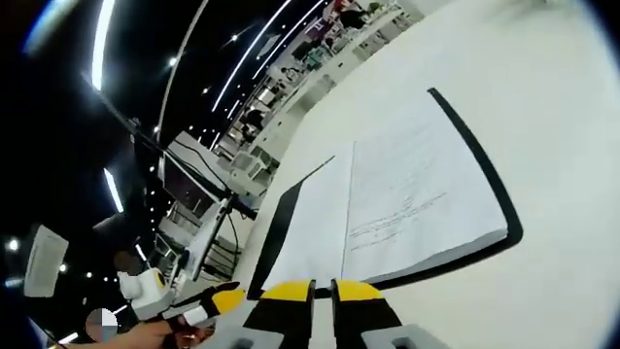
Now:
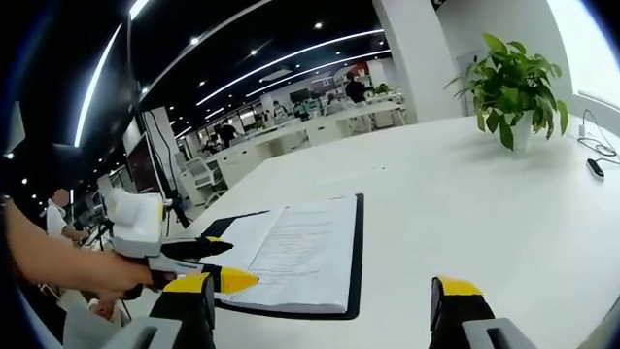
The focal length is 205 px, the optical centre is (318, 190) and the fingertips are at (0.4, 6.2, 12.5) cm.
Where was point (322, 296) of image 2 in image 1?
[475, 223]
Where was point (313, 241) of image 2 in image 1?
[415, 159]
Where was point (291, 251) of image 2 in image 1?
[393, 184]
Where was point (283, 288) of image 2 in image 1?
[410, 235]
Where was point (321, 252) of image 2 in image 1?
[434, 166]
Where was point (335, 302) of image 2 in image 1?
[493, 228]
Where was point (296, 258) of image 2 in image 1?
[405, 188]
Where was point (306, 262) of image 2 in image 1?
[423, 188]
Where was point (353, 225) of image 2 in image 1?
[449, 120]
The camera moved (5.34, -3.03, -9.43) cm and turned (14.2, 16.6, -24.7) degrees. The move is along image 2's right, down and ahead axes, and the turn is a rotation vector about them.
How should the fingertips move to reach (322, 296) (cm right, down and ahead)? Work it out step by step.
Match in image 1: (475, 223)
Lens distortion: too large to triangulate
Depth ≈ 24.1 cm
Right of the camera ≈ 0.6 cm
Down from the camera ≈ 13.7 cm
From the fingertips = (right, down, depth) - fingertips = (0.6, 13.7, 24.1) - (0.4, 6.2, 12.5) = (0.2, 7.5, 11.6) cm
Between the fingers? no
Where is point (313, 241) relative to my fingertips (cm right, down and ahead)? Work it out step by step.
Match in image 1: (415, 159)
Lens distortion: too large to triangulate
Depth ≈ 36.4 cm
Right of the camera = (x - centre x) * depth / focal length = (313 - 318) * 36.4 / 205 = -0.9 cm
Down from the camera = (y - centre y) * depth / focal length = (241 - 190) * 36.4 / 205 = 9.1 cm
From the fingertips = (right, down, depth) - fingertips = (-0.9, 9.1, 36.4) - (0.4, 6.2, 12.5) = (-1.3, 2.9, 23.9) cm
Between the fingers? no
